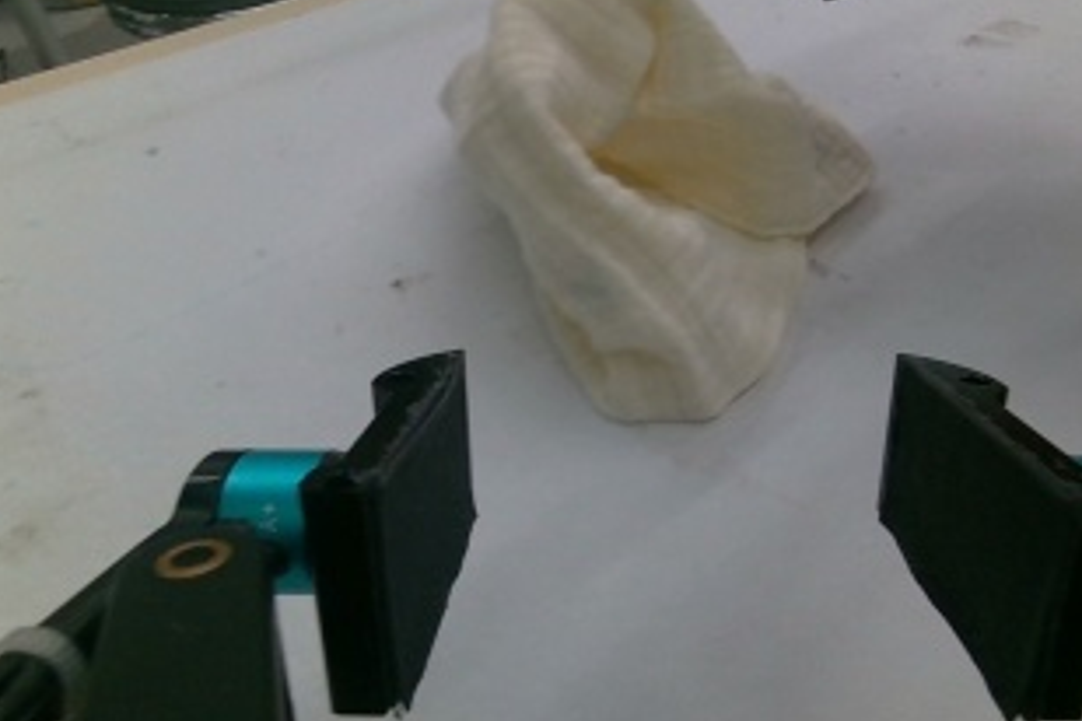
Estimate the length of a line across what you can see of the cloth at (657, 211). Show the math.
True span ≈ 12.4 cm
Edges: (478, 54), (786, 324)
Span in pixels = √((786 − 478)² + (324 − 54)²) = 410 px
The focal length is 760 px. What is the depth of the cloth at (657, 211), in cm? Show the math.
Depth = focal length × true span ÷ span in pixels = 760 × 12.4 ÷ 410 = 23.0 cm
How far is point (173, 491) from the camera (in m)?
0.204
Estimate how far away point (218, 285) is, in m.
0.265
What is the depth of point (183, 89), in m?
0.370
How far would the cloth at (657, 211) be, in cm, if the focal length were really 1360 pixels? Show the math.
Depth = focal length × true span ÷ span in pixels = 1360 × 12.4 ÷ 410 = 41.1 cm
